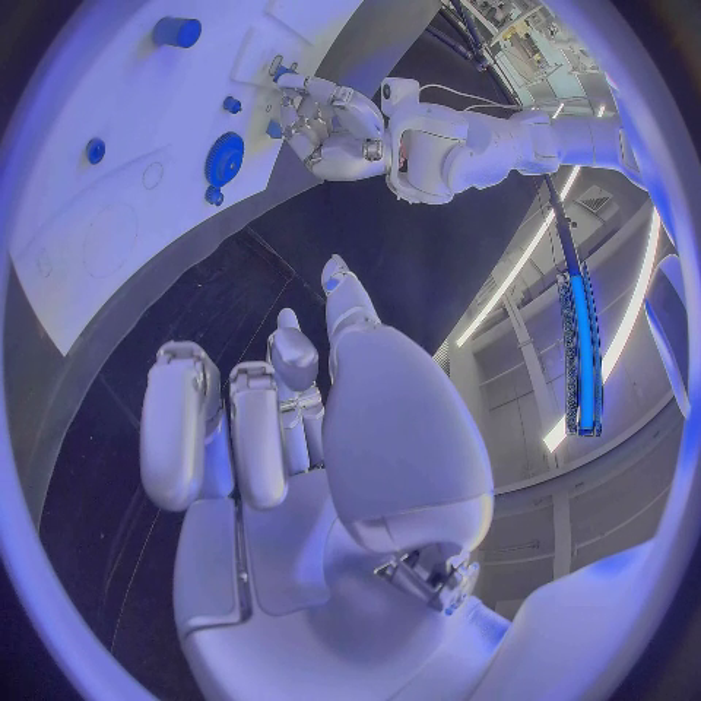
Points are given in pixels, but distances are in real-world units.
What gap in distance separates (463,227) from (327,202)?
79.0cm

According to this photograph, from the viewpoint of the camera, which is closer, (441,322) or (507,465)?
(441,322)

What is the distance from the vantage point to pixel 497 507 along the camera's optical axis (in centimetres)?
119.7

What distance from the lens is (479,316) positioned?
7.094ft

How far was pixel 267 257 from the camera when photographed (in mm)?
947

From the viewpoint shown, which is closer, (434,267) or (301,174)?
(301,174)

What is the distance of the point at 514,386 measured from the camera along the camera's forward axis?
7.211 ft

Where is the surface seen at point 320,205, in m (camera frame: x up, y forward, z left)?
(0.596, 0.905, 0.119)

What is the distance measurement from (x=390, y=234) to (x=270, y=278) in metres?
0.659

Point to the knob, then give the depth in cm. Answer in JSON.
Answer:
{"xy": [222, 159], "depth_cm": 16.6}

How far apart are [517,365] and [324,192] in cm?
297.0

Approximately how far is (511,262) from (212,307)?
3.542m

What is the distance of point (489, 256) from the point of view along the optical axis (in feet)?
3.387

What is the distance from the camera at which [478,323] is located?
7.230ft

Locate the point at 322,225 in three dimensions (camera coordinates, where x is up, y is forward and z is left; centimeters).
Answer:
(52.6, 95.9, 11.5)

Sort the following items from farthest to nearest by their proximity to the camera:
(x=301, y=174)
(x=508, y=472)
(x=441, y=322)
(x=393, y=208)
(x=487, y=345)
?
(x=487, y=345), (x=508, y=472), (x=441, y=322), (x=393, y=208), (x=301, y=174)

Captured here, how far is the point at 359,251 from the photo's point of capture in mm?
1038

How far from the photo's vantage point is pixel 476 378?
2477 millimetres
